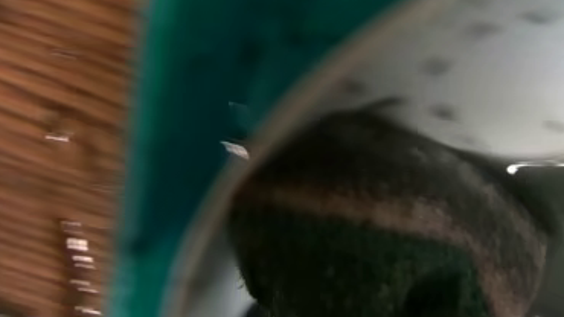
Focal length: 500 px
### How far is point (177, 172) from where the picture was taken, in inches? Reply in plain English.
In this image, the depth of point (177, 172) is roughly 3.8 inches.

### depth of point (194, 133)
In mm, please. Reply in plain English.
Relative to the camera, point (194, 133) sits at a depth of 93 millimeters.

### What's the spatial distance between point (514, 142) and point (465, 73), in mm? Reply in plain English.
Point (465, 73) lies at a distance from point (514, 142) of about 15 millimeters.

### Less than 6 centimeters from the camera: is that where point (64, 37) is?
no

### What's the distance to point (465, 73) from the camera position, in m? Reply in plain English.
Seen from the camera, point (465, 73) lies at a depth of 0.077 meters.

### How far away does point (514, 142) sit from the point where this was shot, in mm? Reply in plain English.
The depth of point (514, 142) is 81 millimeters.

